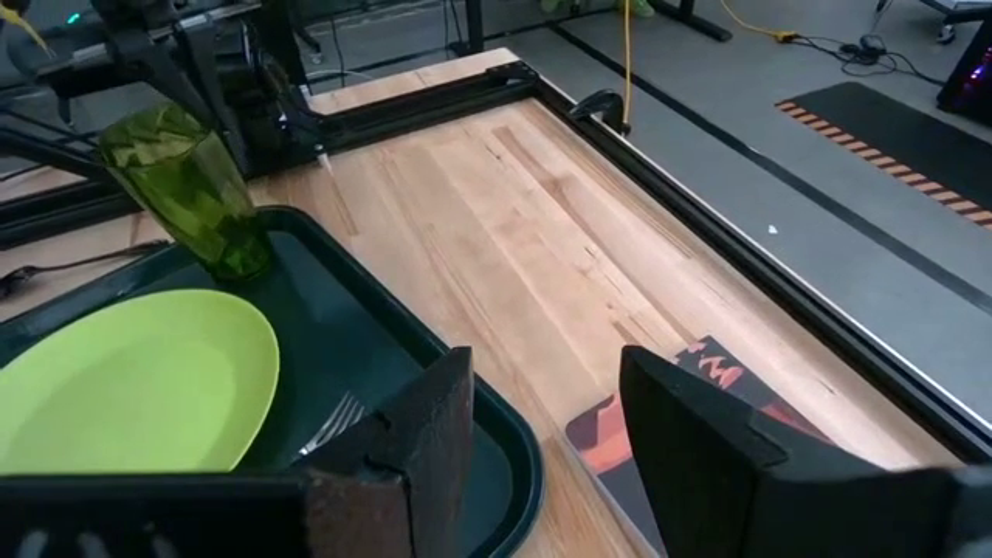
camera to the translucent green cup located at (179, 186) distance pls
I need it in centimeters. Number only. 38.9
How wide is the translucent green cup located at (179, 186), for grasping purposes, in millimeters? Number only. 81
